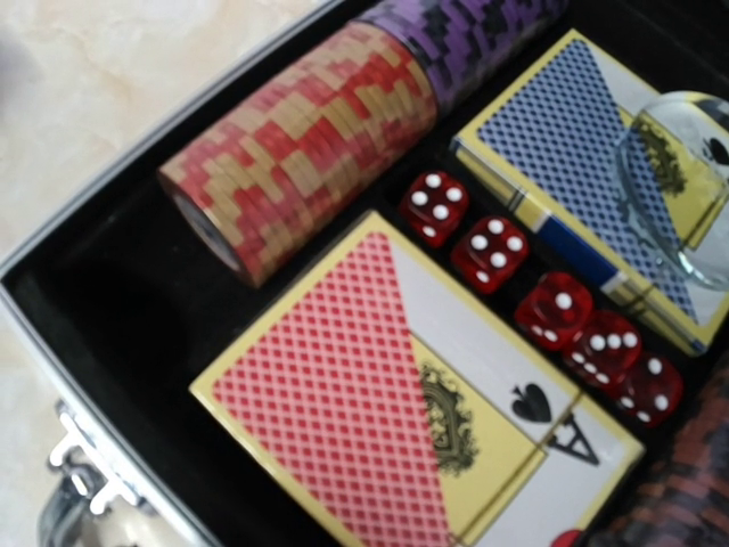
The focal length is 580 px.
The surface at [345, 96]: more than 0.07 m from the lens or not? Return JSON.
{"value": true}
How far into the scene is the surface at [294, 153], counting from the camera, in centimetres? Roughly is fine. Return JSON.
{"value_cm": 13}
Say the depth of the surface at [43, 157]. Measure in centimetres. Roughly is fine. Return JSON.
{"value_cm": 18}
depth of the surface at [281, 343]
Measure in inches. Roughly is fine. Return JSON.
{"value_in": 5}
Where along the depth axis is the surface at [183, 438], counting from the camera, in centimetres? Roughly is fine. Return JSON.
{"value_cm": 12}
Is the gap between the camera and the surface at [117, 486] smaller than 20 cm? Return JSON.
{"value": true}
